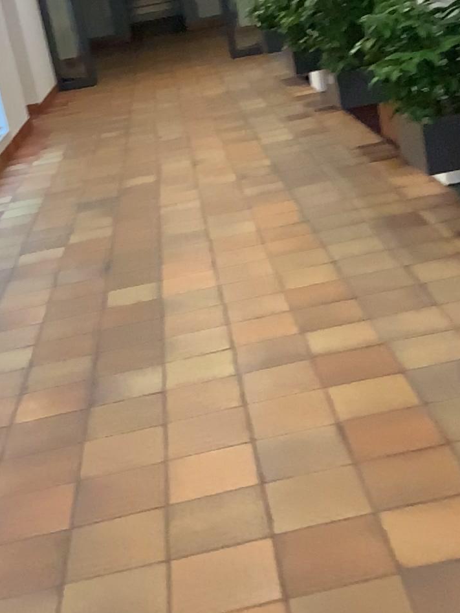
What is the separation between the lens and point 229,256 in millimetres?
4687

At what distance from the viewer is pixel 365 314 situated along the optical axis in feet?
12.3

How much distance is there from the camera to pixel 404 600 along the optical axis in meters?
2.19

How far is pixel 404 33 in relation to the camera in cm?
419

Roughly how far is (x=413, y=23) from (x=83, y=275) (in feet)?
6.25

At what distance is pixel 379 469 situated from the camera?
2.70 m

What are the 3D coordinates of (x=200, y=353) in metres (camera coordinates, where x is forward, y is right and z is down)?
(3.72, -0.10, 0.16)

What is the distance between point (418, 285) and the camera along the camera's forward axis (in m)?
3.89

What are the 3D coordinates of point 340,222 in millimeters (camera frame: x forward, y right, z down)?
(4818, 520, -394)

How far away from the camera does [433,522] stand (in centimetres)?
243

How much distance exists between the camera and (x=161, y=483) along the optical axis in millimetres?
2865

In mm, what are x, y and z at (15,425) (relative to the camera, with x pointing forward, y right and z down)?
(3417, -689, 381)

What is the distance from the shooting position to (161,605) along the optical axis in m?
2.35
